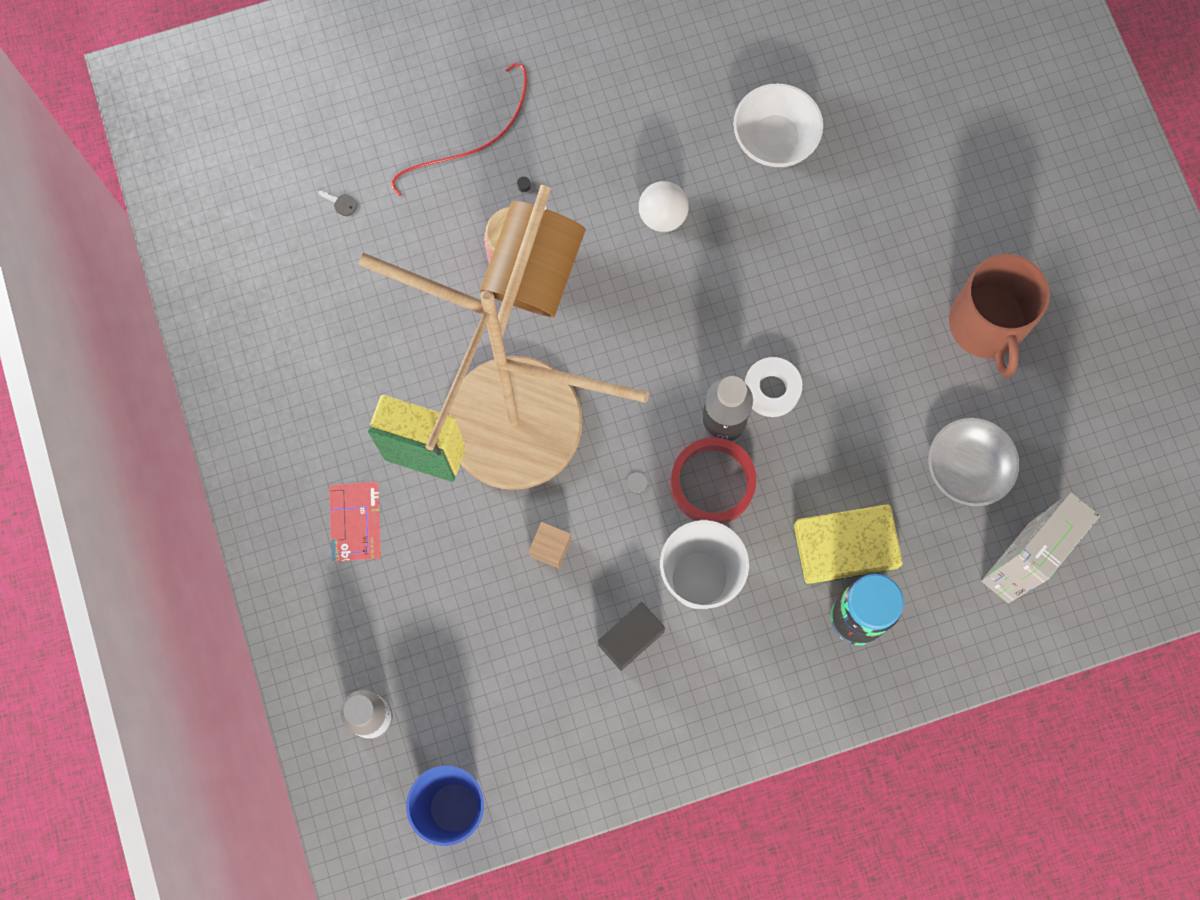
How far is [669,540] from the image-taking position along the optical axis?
165.7 centimetres

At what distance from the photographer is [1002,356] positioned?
5.833ft

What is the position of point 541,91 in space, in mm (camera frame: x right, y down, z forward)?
(-69, -423, 1887)

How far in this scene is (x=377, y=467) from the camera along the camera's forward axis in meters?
1.778

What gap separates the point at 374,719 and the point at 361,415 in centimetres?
35.4

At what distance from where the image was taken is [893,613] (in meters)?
1.609

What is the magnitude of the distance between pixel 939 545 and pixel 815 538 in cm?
14.3

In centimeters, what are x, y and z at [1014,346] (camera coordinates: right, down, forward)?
(44.6, -11.1, 171.8)

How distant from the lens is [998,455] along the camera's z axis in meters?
1.771

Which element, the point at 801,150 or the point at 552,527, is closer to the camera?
the point at 552,527

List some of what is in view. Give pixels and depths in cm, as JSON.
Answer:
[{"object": "coin", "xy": [636, 482], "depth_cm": 177.1}, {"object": "ball", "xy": [663, 206], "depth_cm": 179.3}]

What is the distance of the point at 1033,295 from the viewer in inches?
69.55

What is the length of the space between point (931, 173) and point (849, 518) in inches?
17.03

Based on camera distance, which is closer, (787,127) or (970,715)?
(787,127)

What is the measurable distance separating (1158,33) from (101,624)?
198.0 centimetres

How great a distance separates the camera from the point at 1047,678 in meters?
1.720

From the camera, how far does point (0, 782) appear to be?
2345 mm

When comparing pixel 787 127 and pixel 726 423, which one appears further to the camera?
pixel 787 127
